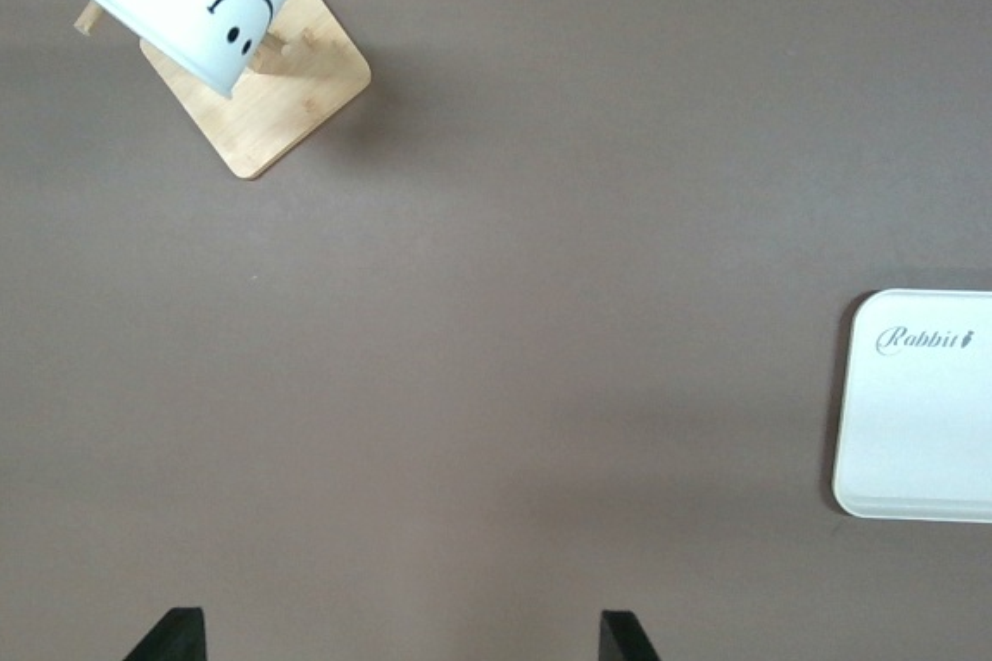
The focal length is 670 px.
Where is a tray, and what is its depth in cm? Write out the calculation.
Location: (923, 421)
Endpoints: (910, 520), (916, 290)
Size in pixels = √((916 − 910)² + (520 − 290)²) = 230 px
Actual size ≈ 22.2 cm
Depth = focal length × actual size / size in pixels = 670 × 22.2 / 230 = 64.7 cm
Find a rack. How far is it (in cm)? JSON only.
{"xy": [276, 100], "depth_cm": 61.3}
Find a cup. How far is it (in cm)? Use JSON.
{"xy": [207, 16], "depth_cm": 36.3}
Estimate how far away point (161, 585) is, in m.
0.707
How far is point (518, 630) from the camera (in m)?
0.695
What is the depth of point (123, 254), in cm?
65.4
